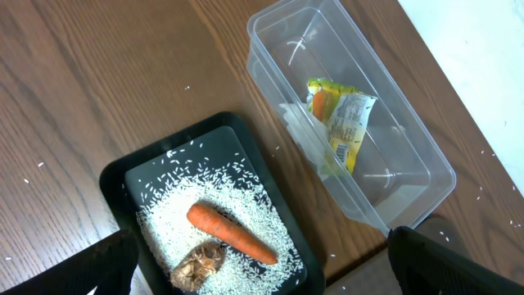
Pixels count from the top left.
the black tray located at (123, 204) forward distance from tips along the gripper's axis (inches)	7.8
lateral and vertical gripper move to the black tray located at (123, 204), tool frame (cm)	left by 17.7, down by 13.9
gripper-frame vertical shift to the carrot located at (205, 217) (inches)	down by 6.0
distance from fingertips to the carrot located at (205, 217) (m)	0.252
